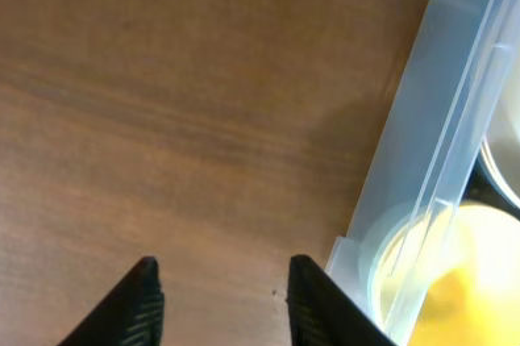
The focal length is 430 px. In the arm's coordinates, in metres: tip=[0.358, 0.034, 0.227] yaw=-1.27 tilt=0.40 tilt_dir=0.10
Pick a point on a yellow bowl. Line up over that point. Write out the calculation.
Yellow bowl: pixel (486, 295)
Going straight down, the gripper lands at: (201, 150)
Error right in the image ≈ 0.208 m
Error up in the image ≈ -0.101 m
Image right, in the arm's axes = (cos(yaw), sin(yaw)) = (cos(-1.27), sin(-1.27)) = (0.296, -0.955)
Image up, in the arm's axes = (-sin(yaw), cos(yaw)) = (0.955, 0.296)
Move = error right × image right + error up × image up = 0.208 × (0.296, -0.955) + (-0.101) × (0.955, 0.296) = (-0.035, -0.229) m
Target = tip + move = (0.358, 0.034) + (-0.035, -0.229) = (0.323, -0.195) m
Distance to move = √((-0.035)² + (-0.229)²) = 0.232 m
Lined up to begin with (within 0.02 m)? 0.232 ≥ 0.02, so no
